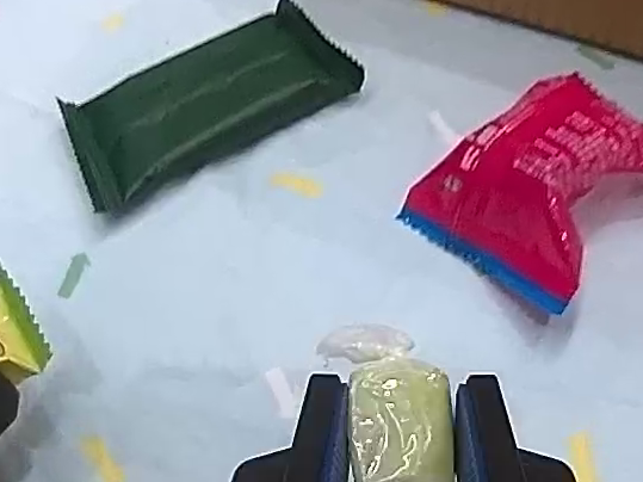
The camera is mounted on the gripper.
Input: Hit the green packet seen at (x=221, y=96) from its right side, as seen in the image: would it move toward the picture's middle?
Output: No
Input: Would the green packet seen at (x=221, y=96) be left of centre in a horizontally flipped copy of this image?
Output: No
Input: If the camera pans steadily, which direction, left or right, makes the red candy seen at (x=506, y=187) drop out of view soonest?
Output: Left
Input: To move the view from the red candy seen at (x=506, y=187) over to the pale green candy seen at (x=400, y=446), should the camera pan right or left?
Output: Left
